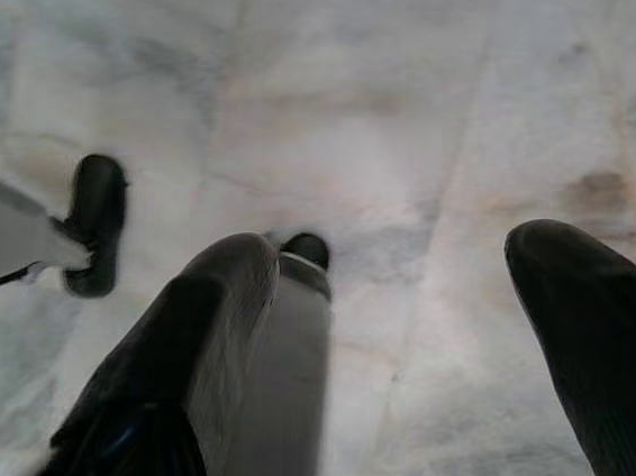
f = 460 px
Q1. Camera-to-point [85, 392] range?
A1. approximately 2.6 inches

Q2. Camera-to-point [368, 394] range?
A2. approximately 25.2 inches

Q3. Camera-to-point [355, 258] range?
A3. approximately 24.6 inches

